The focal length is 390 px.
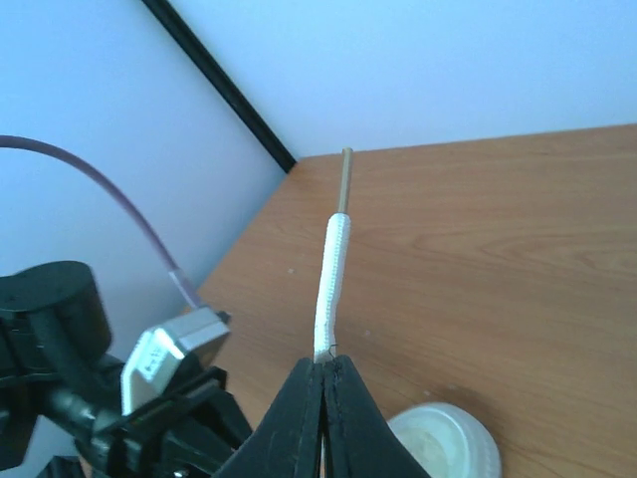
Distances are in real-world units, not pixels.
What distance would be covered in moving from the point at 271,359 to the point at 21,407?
300mm

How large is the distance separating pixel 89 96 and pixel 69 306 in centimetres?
57.2

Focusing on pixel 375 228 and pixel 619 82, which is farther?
pixel 375 228

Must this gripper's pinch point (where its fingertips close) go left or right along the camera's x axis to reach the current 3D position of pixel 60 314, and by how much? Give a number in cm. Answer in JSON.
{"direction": "left", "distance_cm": 16.0}

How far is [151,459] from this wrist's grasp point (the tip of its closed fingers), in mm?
182

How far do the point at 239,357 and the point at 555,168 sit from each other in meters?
0.49

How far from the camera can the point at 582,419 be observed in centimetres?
29.3

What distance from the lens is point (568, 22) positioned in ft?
1.31

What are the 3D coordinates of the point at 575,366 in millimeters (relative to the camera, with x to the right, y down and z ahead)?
(212, 106, 318)

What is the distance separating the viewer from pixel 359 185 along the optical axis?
687 mm

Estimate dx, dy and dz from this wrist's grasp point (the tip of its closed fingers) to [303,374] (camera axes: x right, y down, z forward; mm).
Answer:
(-4, -6, -17)

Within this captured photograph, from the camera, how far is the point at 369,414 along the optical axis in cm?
6.3

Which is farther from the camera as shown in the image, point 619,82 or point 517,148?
point 517,148

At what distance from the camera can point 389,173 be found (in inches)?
25.92

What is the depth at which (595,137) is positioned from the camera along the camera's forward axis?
463 mm

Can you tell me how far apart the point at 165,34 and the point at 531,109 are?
0.66 metres

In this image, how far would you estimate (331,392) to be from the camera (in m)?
0.07

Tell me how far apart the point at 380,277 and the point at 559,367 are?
0.758 feet

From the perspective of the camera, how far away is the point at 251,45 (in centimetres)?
69.4

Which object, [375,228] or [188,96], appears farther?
[188,96]

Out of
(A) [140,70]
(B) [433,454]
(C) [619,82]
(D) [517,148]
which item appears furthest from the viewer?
(A) [140,70]

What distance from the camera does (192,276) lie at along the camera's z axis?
2.687ft

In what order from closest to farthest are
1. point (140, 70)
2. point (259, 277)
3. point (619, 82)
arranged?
point (619, 82), point (259, 277), point (140, 70)

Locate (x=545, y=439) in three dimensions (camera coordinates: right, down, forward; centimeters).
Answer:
(17.5, 15.6, 29.8)

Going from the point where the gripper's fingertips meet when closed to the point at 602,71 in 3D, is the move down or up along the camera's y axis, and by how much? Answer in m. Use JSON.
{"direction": "up", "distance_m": 0.215}

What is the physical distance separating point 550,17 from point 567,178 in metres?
0.17

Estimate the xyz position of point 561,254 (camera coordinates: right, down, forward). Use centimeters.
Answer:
(24.5, 1.6, 39.0)
